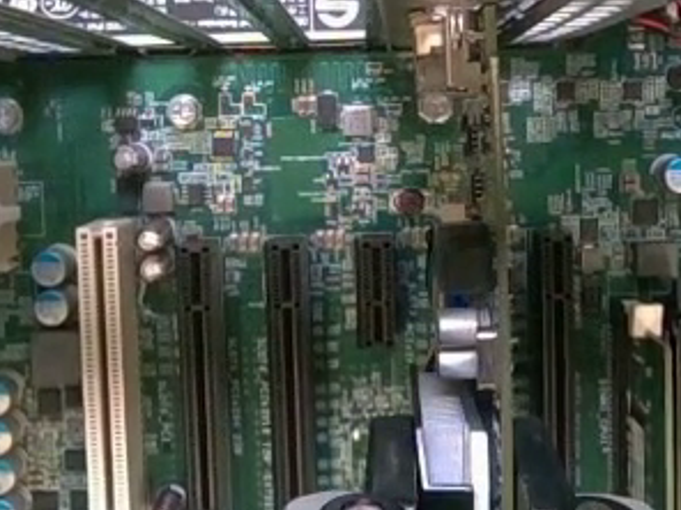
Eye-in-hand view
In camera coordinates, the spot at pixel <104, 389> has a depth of 20.8 centimeters.
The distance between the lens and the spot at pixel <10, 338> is 21.9 centimeters.
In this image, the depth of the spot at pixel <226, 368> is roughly 21.7 centimeters.
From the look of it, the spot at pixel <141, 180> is 21.3 centimeters from the camera.
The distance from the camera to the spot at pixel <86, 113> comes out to 21.1 centimeters.
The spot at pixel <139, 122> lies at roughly 21.1 centimeters from the camera.
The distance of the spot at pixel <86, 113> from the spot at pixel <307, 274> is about 6.4 centimeters.
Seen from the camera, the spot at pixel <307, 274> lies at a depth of 21.2 centimeters.
